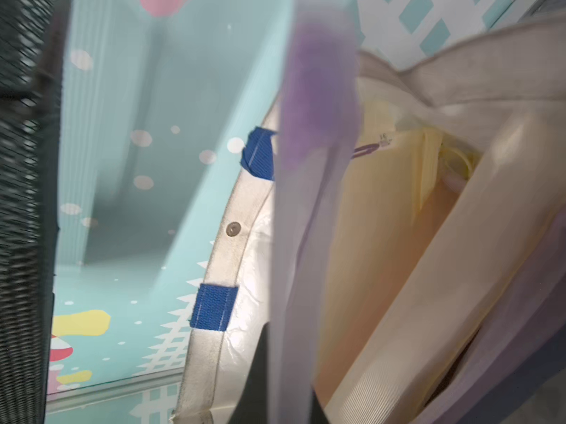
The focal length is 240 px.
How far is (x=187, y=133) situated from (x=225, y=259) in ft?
0.474

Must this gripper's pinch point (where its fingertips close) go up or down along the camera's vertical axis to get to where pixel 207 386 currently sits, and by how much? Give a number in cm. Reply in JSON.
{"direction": "down", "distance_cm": 9.5}

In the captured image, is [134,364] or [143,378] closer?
[134,364]

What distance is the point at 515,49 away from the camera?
0.213 ft

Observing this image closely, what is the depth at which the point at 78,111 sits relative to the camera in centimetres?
22.1

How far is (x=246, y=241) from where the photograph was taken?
0.221 m

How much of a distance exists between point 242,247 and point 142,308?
0.399 metres

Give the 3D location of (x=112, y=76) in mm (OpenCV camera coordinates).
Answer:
(-154, -115, 211)

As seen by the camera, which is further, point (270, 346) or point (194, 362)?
point (194, 362)

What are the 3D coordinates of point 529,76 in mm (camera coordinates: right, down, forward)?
(73, -37, 70)

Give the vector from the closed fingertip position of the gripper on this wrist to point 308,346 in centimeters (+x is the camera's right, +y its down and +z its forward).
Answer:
(2.0, 4.7, 8.8)

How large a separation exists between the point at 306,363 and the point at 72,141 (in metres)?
0.295

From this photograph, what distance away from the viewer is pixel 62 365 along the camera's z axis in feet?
1.802

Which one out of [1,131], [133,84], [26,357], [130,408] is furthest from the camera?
[130,408]

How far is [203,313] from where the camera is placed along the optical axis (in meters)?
0.219

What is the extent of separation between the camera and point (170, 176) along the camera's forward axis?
0.299 meters

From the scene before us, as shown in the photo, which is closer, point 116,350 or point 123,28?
point 123,28

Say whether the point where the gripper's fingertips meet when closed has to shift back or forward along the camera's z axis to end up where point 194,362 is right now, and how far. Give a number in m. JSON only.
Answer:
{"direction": "forward", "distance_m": 0.118}

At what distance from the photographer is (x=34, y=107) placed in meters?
0.064

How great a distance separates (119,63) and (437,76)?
24.6cm

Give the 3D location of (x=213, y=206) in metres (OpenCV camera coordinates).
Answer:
(-0.104, -0.008, 0.357)

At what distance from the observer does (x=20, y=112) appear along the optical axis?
0.204 feet

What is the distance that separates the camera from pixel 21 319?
0.126 m

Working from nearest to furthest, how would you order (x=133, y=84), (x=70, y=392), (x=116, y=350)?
1. (x=133, y=84)
2. (x=116, y=350)
3. (x=70, y=392)

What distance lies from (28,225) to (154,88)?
184mm

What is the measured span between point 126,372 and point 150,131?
2.437 feet

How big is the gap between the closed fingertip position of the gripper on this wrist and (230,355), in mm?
159
